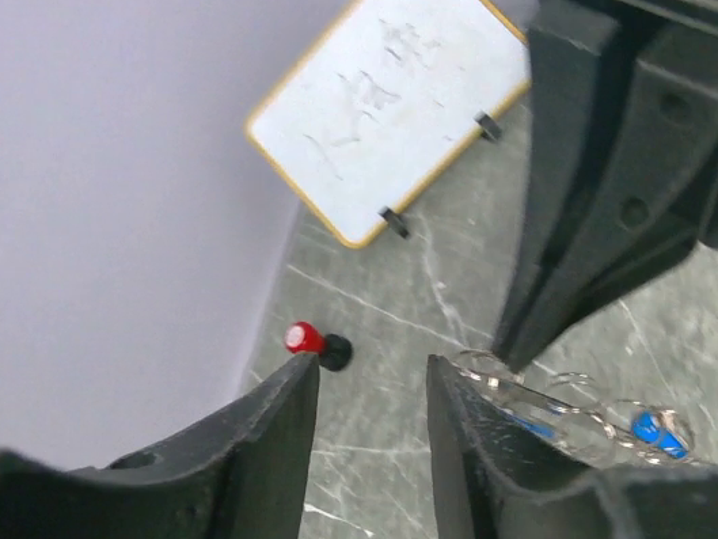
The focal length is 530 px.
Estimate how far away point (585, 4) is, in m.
0.128
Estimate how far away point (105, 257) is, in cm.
57.0
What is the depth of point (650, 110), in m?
0.124
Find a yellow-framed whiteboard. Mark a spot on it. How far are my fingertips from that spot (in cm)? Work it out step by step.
Where the fingertips would meet: at (398, 370), depth ≈ 14.9 cm
Yellow-framed whiteboard: at (375, 110), depth ≈ 60.8 cm
Ahead = object depth - fingertip depth = 60.8 - 14.9 = 45.9 cm
Right of the fingertips ≈ -2.2 cm
Down from the fingertips ≈ -24.0 cm
Distance = √(ahead² + right² + down²) = √(45.9² + (-2.2)² + (-24.0)²) = 51.8 cm
